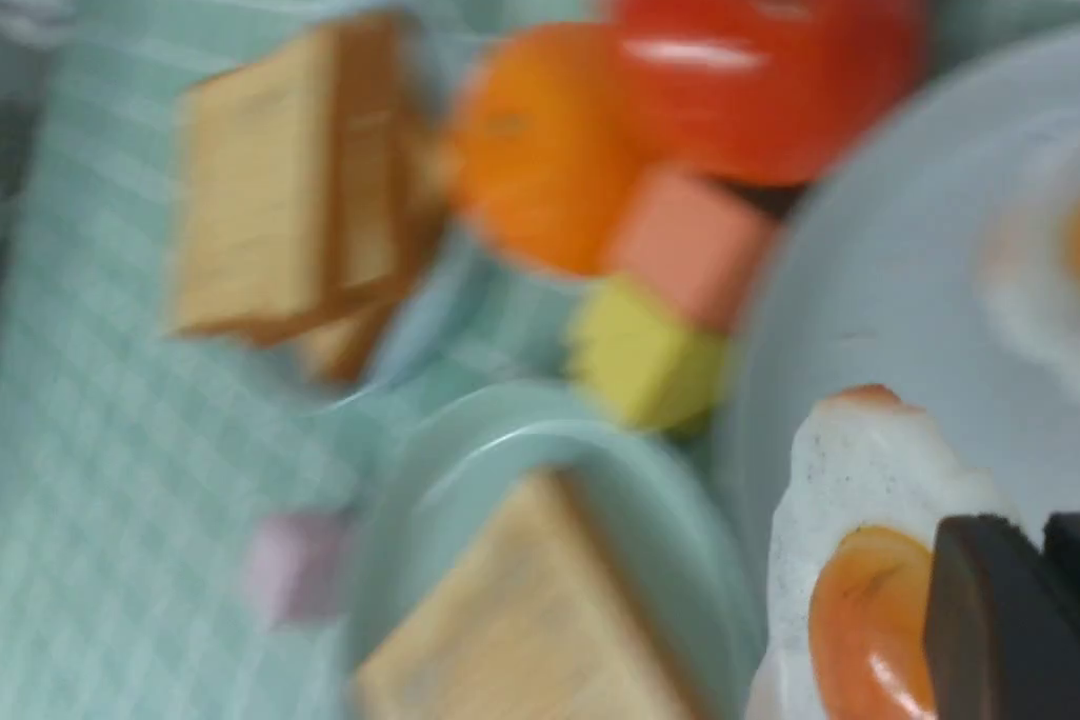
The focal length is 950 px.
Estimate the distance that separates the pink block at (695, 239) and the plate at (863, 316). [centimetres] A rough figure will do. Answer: 5 cm
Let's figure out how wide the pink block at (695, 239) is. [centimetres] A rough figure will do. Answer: 4 cm
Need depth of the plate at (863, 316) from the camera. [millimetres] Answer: 262 mm
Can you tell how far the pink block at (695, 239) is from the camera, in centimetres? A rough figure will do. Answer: 27 cm
